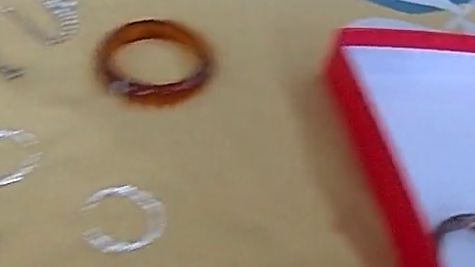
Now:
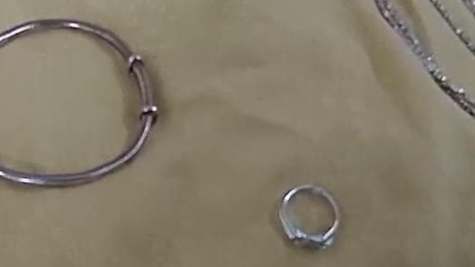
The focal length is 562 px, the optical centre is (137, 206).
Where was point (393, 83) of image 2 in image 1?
out of view
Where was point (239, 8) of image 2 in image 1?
out of view
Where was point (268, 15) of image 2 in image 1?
out of view
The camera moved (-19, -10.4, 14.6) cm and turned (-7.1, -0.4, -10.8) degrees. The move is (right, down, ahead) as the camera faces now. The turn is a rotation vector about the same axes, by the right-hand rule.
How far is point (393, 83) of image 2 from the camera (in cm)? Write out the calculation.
Match in image 1: out of view, so can't triangulate
Depth ≈ 19.2 cm
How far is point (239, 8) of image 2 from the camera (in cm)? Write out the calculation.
Match in image 1: out of view, so can't triangulate
Depth ≈ 19.9 cm
